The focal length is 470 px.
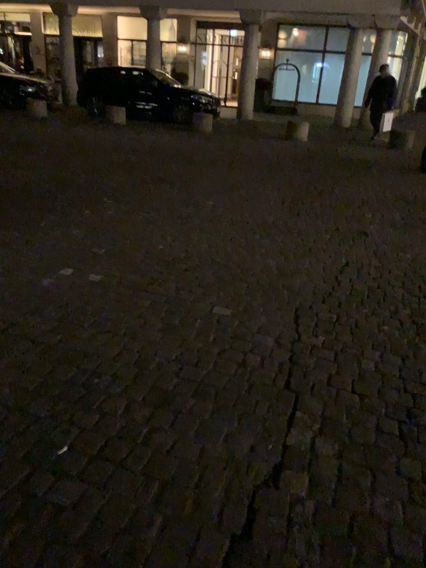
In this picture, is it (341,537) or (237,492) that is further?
(237,492)

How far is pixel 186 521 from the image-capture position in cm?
139

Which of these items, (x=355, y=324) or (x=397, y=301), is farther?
(x=397, y=301)

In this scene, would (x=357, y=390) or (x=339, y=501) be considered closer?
(x=339, y=501)

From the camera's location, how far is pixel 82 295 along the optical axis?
2701mm

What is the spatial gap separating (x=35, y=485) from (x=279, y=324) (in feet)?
4.86

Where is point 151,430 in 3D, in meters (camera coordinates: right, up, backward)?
(-0.22, -0.56, -1.73)

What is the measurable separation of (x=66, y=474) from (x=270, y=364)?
1033 mm

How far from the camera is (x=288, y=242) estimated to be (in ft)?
12.8

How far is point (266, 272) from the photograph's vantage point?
3227 mm

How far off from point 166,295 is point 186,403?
1008 millimetres

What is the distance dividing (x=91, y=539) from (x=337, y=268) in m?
2.57

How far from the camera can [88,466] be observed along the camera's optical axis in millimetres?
1551

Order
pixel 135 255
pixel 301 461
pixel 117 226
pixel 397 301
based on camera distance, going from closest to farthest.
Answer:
pixel 301 461 → pixel 397 301 → pixel 135 255 → pixel 117 226

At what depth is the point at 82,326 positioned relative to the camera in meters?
2.38

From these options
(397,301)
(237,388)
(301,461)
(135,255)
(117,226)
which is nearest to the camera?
(301,461)

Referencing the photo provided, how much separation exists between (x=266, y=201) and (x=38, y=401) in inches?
143

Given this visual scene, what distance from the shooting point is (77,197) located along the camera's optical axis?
4648 millimetres

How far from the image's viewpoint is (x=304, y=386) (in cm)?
206

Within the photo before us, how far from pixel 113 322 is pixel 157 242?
132cm

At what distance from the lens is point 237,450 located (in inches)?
65.7

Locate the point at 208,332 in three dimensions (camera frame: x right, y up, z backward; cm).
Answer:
(-2, -28, -242)

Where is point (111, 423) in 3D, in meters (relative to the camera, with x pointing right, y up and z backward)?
(-0.37, -0.54, -1.74)
